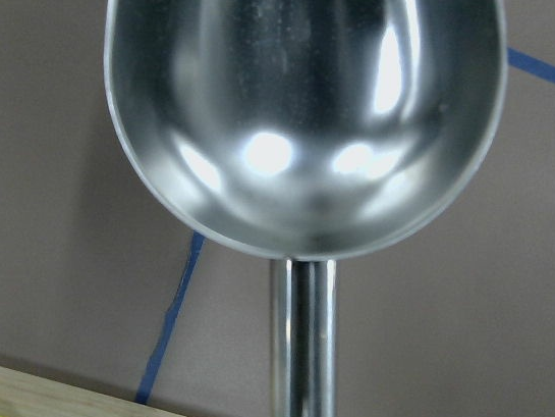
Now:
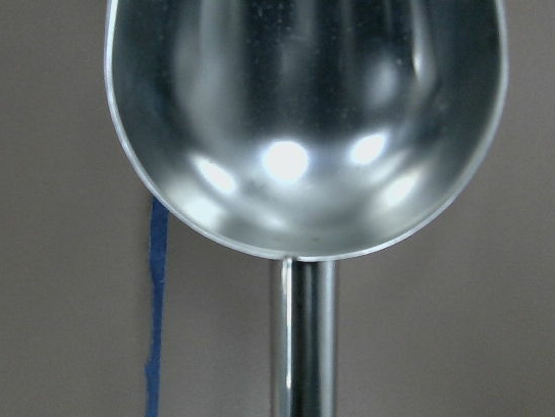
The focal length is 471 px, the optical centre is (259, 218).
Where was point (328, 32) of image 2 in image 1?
moved
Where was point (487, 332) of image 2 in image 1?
[424, 343]
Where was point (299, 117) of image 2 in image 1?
moved
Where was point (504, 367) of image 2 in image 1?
[429, 371]
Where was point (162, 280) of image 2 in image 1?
[197, 251]
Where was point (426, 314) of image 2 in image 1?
[385, 320]
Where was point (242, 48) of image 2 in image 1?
moved
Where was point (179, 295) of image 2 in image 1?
[208, 265]
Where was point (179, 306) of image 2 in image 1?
[205, 273]
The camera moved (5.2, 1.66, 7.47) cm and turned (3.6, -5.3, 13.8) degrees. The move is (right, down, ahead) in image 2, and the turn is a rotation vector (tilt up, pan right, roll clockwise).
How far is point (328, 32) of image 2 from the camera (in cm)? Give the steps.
Match in image 1: it moved, so can't triangulate
Estimated depth ≈ 14.2 cm
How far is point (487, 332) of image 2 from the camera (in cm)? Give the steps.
Match in image 1: (424, 343)
Lens distortion: small
Corrected for the turn = (424, 343) rotated by (-3.6, 5.3, -13.8) degrees = (508, 330)
Disparity in x = 508 − 487 = 21 px
Pixels from centre = 508 − 259 = 249 px
Depth = (focal length × move right − pixels from centre × move ahead) / disparity = (471 × 5.2 − 249 × 7.47) / 21 = (2449.2 − 1860.03) / 21 = 589.17 / 21 = 28.1 cm
